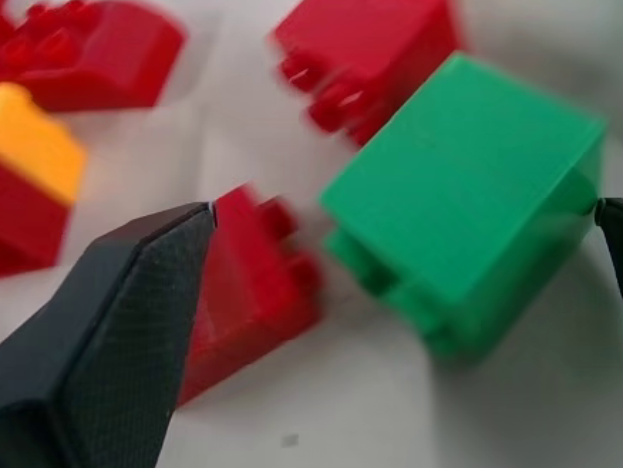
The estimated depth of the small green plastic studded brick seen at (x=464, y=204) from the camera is 8.7 centimetres.
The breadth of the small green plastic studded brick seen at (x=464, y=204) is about 4.5 centimetres.
